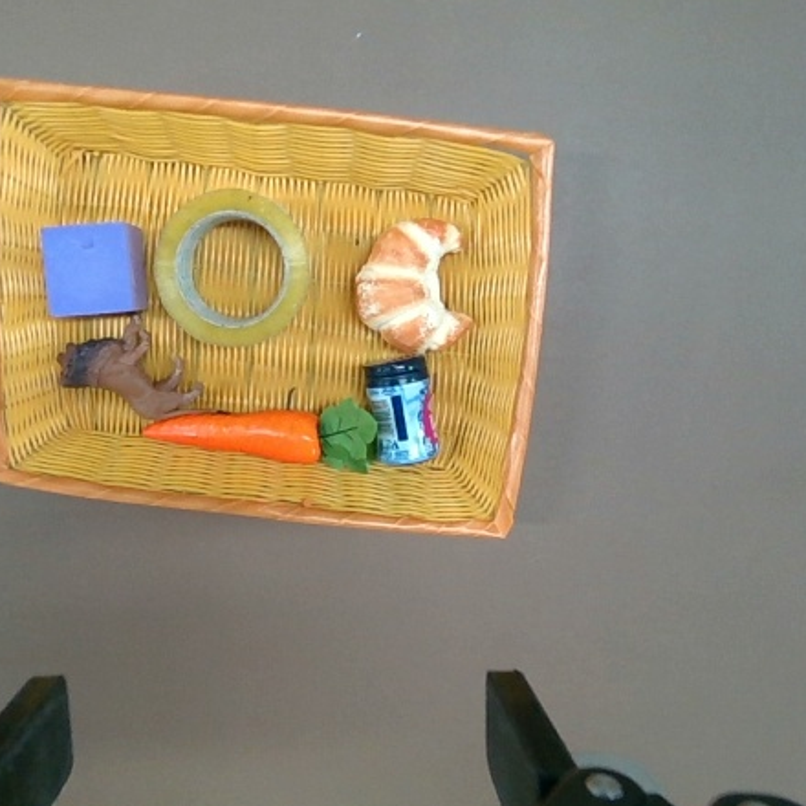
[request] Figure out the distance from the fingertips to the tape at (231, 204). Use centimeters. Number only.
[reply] 40.6
